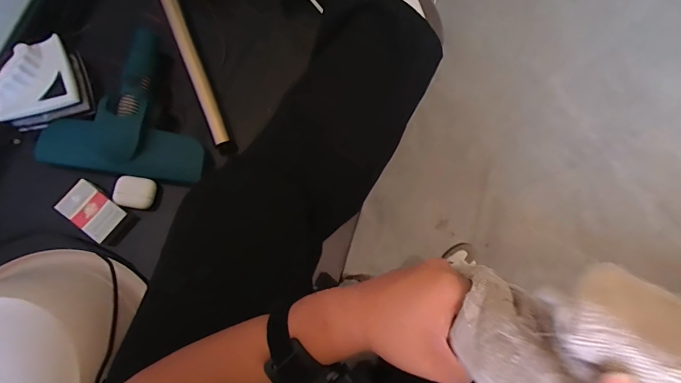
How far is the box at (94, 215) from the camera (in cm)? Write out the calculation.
Endpoints: (68, 191), (113, 230)
True size ~ 8.3 cm
Size in pixels = sqrt((113 - 68)**2 + (230 - 191)**2) = 60 px
Focal length ~ 380 px
Distance = focal length * true size / size in pixels = 380 * 8.3 / 60 = 52.6 cm
